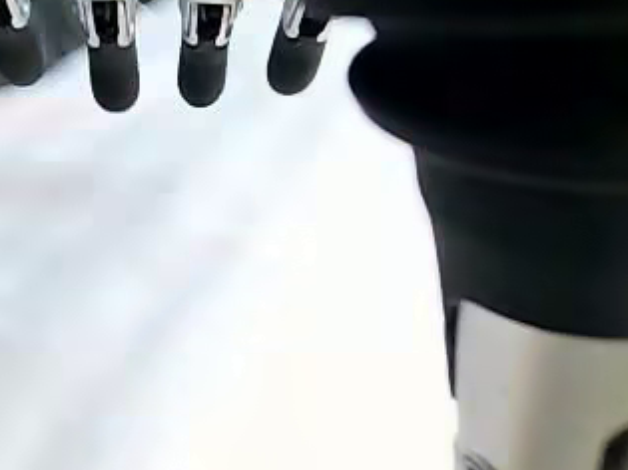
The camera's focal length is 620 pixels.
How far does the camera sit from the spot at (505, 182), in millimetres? The depth is 66 mm.
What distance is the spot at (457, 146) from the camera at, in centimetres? That's 6.4 cm.
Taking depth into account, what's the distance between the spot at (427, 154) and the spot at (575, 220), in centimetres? Roughly 1.5 cm.
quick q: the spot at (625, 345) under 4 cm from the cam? No
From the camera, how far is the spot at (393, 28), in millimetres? I'd say 63 mm.
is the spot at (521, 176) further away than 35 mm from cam Yes
